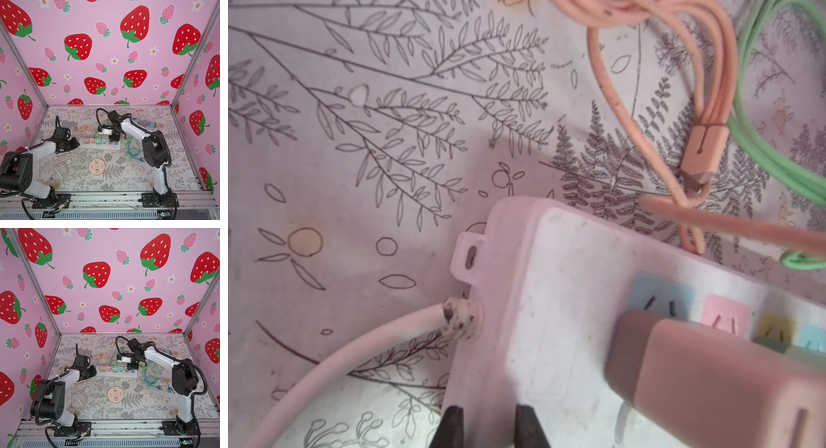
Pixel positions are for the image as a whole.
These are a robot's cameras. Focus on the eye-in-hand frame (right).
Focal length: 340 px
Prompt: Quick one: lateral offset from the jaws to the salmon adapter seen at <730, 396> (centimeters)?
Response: The left/right displacement of the salmon adapter seen at <730, 396> relative to the tool tip is 6 cm to the right.

